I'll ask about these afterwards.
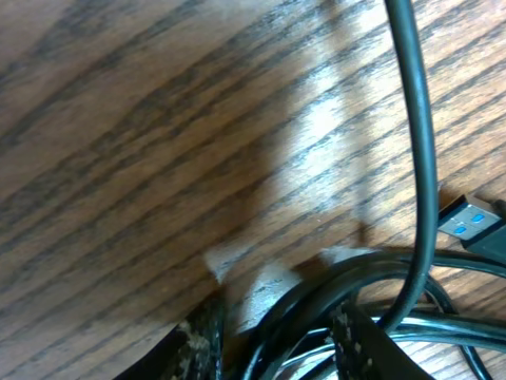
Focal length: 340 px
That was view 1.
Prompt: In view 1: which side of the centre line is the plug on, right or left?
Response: right

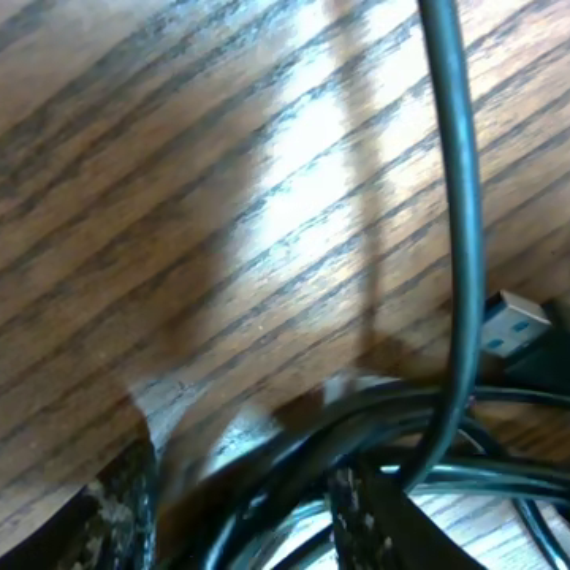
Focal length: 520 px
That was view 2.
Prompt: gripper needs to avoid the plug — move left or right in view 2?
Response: left

